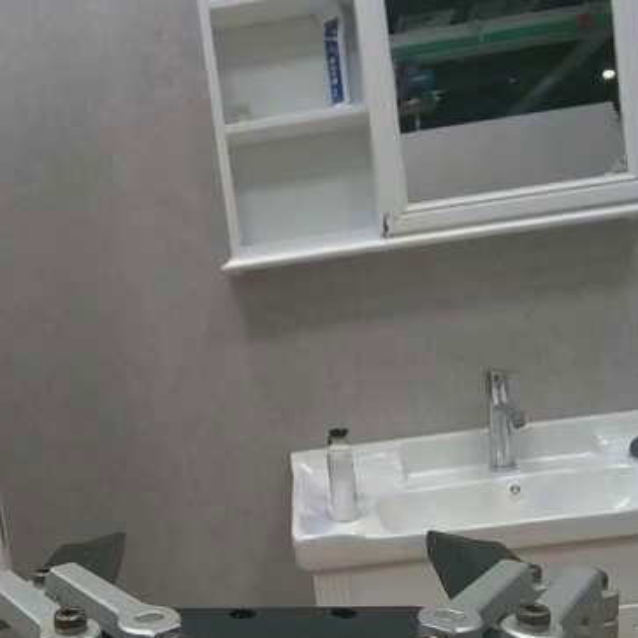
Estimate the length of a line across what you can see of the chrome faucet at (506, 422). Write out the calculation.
Actual span ≈ 18.3 cm
Edge pixels: (504, 370), (509, 470)
Span in the image = sqrt((509 - 504)^2 + (470 - 370)^2) = 100 px
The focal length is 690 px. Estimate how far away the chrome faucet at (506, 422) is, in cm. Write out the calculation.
Depth = focal length * actual span / span in the image = 690 * 18.3 / 100 = 126.3 cm
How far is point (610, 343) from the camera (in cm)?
126.9
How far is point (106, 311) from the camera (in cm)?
132.8
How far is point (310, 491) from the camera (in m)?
1.190
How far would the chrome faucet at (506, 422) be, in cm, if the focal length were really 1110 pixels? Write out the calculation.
Depth = focal length * actual span / span in the image = 1110 * 18.3 / 100 = 203.1 cm
